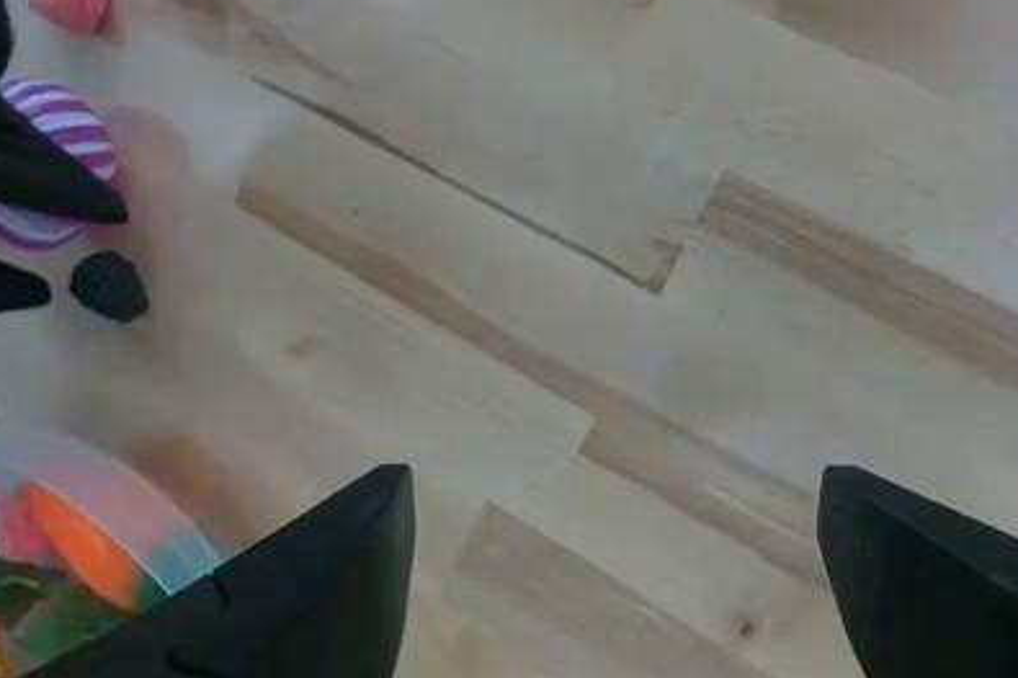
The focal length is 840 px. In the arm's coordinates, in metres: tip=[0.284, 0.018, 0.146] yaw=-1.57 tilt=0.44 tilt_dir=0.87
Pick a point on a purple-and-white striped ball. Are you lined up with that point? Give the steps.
Purple-and-white striped ball: at (45, 101)
Spot straight below the gripper: (772, 381)
Gap right in the picture ≈ -0.245 m
Gap up in the picture ≈ 0.093 m
Picture right, in the arm's axes = (cos(yaw), sin(yaw)) = (cos(-1.57), sin(-1.57)) = (0.001, -1.000)
Picture up, in the arm's axes = (-sin(yaw), cos(yaw)) = (1.000, 0.001)
Move = gap right × picture right + gap up × picture up = -0.245 × (0.001, -1.000) + 0.093 × (1.000, 0.001) = (0.093, 0.245) m
Goal = tip + move = (0.284, 0.018) + (0.093, 0.245) = (0.377, 0.263) m
Length of the move = √(0.093² + 0.245²) = 0.262 m
Lined up (within 0.02 m)? 0.262 ≥ 0.02, so no
